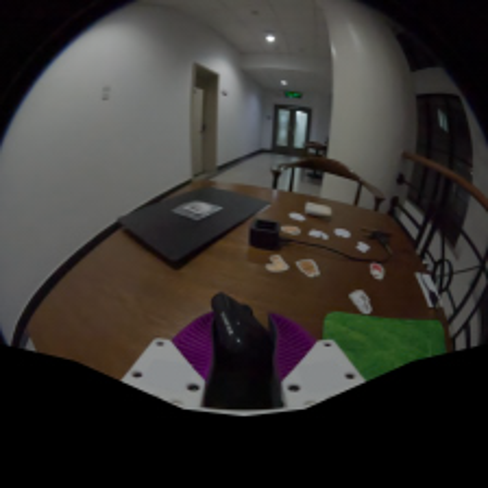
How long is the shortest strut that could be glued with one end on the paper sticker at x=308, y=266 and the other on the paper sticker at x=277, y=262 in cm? 1.4
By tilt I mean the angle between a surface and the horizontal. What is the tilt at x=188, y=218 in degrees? 1
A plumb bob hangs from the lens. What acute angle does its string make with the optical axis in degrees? 56
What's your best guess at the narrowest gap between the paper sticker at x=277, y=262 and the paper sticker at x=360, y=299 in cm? 10.2
